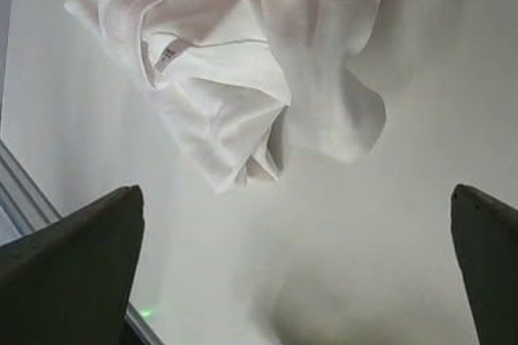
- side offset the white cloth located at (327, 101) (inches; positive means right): +0.5
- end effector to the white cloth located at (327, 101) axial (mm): 56
